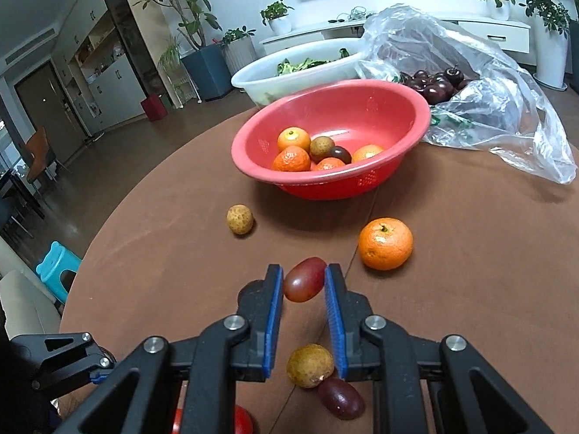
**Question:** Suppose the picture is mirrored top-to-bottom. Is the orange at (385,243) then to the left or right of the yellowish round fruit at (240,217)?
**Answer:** right

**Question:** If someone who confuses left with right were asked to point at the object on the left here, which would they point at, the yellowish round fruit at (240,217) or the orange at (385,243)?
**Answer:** the orange

